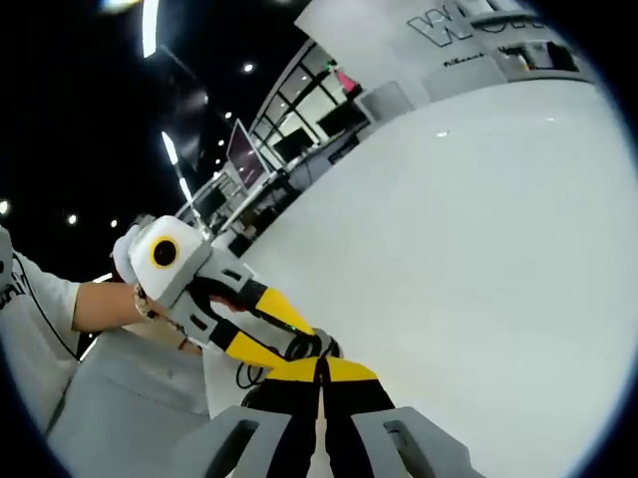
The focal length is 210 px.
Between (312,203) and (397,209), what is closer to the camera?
(397,209)

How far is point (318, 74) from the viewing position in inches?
98.22

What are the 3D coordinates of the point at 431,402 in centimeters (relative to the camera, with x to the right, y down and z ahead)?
(5.6, 7.7, 7.7)

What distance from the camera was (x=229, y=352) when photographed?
131mm

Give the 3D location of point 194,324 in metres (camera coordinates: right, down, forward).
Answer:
(-0.109, 0.062, 0.150)

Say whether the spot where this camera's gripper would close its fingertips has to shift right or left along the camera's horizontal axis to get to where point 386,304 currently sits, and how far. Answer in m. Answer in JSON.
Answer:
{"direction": "right", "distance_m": 0.044}

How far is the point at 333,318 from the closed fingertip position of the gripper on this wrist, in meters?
0.05

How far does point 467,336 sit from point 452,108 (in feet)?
2.28

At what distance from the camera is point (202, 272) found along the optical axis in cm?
17.9

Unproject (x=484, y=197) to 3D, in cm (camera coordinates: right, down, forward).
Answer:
(15.4, -5.2, 15.0)

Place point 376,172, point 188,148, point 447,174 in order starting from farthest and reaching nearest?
1. point 188,148
2. point 376,172
3. point 447,174

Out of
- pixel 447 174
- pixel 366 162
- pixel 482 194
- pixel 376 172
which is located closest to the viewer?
pixel 482 194

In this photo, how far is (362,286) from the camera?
0.18 metres

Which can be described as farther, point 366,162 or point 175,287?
point 366,162

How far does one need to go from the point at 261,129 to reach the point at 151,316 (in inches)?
193.04

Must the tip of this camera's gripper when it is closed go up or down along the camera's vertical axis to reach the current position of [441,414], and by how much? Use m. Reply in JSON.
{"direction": "down", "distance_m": 0.019}

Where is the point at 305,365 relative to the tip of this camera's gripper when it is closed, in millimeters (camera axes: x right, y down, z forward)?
(-12, -6, -33)

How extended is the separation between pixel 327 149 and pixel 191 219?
3.95 metres

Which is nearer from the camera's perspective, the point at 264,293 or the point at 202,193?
the point at 264,293

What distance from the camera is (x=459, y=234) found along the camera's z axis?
0.483ft

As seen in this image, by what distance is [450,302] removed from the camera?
11.4cm

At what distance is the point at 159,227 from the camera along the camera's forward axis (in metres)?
0.14

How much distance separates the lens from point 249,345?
13.4cm

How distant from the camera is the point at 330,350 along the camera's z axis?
13.0 centimetres

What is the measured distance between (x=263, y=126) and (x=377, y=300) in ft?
16.06

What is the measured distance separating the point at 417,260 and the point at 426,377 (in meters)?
0.10

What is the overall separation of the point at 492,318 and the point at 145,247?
0.833 ft
